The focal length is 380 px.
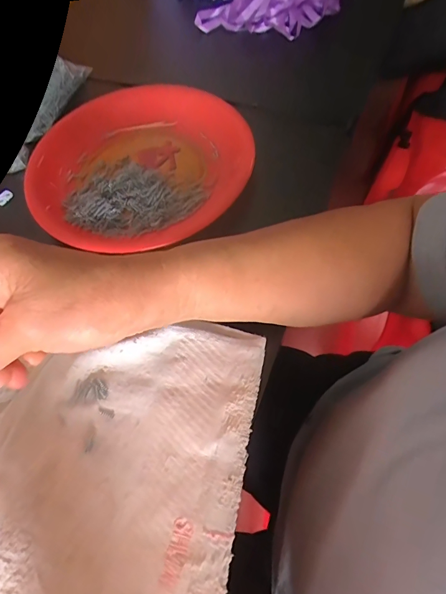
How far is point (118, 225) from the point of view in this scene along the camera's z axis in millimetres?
366

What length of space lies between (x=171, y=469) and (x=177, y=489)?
0.013 metres

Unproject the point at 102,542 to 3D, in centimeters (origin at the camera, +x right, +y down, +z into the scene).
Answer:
(-7.7, 15.8, 24.2)

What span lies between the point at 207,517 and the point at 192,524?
11 millimetres

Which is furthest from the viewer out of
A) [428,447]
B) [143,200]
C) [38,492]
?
[143,200]

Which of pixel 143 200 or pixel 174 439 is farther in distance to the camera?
pixel 143 200

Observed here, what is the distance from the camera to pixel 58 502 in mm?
253

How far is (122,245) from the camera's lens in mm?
342

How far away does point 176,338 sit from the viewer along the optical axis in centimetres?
30.1

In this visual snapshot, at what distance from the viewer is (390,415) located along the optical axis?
24.3cm

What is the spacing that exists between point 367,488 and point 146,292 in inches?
6.99

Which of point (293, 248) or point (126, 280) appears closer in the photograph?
point (126, 280)

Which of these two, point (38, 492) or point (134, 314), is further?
point (38, 492)

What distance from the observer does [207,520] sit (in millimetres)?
236

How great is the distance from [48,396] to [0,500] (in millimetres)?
71

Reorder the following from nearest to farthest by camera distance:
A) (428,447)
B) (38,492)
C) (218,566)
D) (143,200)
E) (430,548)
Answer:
(430,548), (428,447), (218,566), (38,492), (143,200)

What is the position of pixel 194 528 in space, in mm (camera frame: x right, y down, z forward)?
(-18, 145, 236)

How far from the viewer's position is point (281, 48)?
1.641ft

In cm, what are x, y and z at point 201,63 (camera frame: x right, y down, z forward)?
(-3.1, -33.9, 54.9)

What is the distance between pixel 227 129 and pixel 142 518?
35.9 cm

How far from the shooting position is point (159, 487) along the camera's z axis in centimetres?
25.2

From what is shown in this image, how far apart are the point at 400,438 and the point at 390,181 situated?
974 mm

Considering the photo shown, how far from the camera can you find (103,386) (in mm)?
285
